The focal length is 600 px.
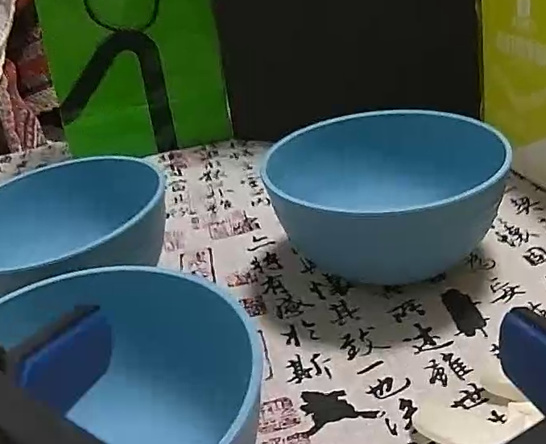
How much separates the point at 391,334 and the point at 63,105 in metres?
0.435

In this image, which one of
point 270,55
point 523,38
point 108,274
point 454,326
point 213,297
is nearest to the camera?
point 213,297

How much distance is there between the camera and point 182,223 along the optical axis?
48.2 cm

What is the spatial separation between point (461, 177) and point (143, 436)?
0.864ft

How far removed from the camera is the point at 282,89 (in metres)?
0.585

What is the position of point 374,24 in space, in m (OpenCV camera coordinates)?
(0.090, -0.174, 0.506)

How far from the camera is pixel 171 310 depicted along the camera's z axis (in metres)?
0.272

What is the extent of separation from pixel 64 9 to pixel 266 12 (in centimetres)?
20.7

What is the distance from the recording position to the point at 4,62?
1023 mm

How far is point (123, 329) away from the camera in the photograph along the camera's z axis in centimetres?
28.5

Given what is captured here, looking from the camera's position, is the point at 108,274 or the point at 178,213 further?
the point at 178,213

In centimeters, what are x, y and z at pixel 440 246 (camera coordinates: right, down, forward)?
(9.1, 1.4, 31.7)

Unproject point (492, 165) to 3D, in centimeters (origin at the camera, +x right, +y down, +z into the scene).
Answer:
(13.8, -3.4, 35.9)

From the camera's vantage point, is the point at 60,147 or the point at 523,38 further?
the point at 60,147

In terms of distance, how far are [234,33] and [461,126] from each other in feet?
0.915

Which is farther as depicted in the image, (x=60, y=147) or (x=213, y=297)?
(x=60, y=147)

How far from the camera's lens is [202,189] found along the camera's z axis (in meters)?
0.538

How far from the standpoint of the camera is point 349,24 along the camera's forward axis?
1.698 feet

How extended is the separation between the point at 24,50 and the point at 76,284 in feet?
3.141

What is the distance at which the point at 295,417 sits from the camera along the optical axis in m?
0.281

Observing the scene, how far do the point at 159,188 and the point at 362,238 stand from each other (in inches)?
5.07

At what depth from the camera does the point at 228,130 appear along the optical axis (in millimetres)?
643

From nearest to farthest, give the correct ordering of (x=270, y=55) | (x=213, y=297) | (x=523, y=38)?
(x=213, y=297), (x=523, y=38), (x=270, y=55)
